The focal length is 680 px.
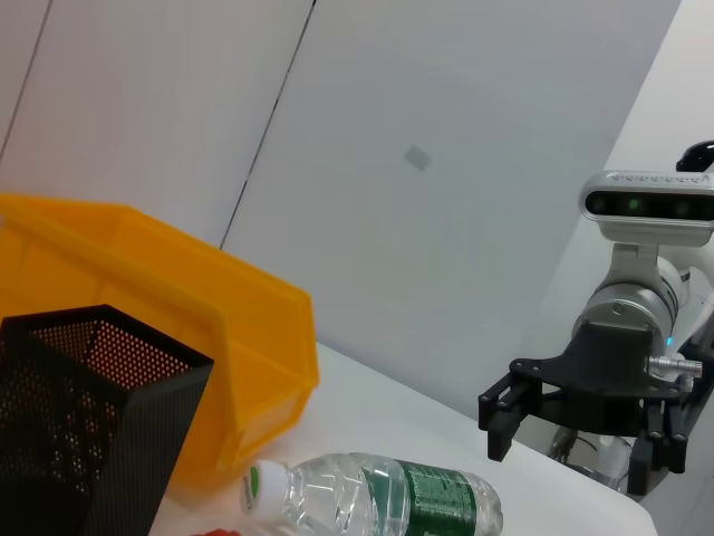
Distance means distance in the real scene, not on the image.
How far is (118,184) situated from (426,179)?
0.359 meters

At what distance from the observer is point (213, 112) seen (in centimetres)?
73.4

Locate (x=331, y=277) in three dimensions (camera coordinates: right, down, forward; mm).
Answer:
(-22, 9, 853)

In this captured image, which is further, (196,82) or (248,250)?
(248,250)

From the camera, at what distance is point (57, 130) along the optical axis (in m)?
0.534

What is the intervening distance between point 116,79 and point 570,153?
495 millimetres

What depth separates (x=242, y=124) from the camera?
0.807 metres

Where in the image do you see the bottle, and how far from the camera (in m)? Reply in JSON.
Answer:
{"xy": [379, 491], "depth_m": 0.420}

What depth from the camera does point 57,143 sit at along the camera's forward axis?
1.774 feet

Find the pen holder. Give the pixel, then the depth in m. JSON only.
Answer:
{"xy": [78, 424], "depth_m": 0.285}

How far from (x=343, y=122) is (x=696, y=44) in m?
1.413

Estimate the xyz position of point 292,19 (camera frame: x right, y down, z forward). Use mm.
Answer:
(-67, -297, 810)

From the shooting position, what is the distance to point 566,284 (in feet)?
6.277

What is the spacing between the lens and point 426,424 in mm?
713

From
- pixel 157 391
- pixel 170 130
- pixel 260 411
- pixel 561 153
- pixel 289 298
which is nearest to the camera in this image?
pixel 157 391

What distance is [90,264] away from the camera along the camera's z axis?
0.421m

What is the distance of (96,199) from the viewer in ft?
2.013

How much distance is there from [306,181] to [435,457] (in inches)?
15.05

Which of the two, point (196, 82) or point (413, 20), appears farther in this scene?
point (413, 20)
